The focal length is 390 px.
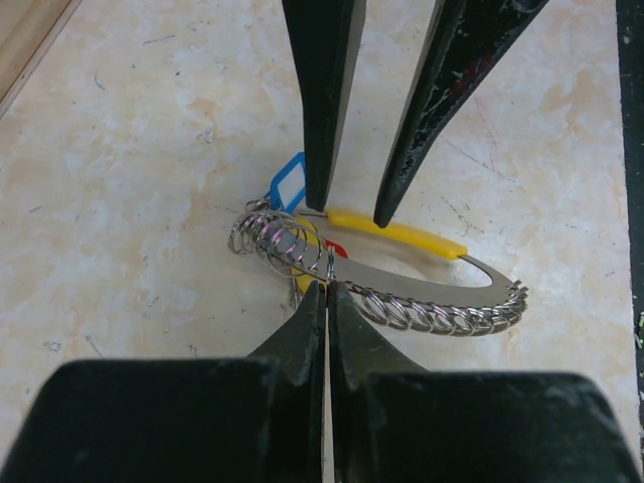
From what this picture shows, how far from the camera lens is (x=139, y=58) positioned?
288 mm

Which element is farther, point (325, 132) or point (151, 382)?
point (325, 132)

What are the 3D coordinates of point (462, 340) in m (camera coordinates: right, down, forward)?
(0.072, 0.052, 0.208)

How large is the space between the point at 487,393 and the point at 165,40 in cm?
33.7

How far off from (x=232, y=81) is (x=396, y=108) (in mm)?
117

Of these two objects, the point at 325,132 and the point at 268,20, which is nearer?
the point at 325,132

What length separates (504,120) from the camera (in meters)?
0.255

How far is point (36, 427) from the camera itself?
31 millimetres

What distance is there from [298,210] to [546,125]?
0.170 meters

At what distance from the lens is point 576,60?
0.270 metres

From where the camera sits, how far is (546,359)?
203 mm

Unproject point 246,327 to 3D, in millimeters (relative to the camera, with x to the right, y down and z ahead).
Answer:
(-45, 47, 216)

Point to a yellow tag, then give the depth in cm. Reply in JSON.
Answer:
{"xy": [403, 233], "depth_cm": 22.1}

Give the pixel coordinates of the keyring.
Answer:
[393,311]

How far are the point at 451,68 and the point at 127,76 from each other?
27.4cm

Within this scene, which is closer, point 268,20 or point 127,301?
point 127,301

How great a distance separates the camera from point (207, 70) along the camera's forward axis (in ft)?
0.922

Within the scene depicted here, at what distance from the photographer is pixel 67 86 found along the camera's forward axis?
11.12 inches

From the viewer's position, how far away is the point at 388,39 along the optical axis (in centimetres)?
28.4
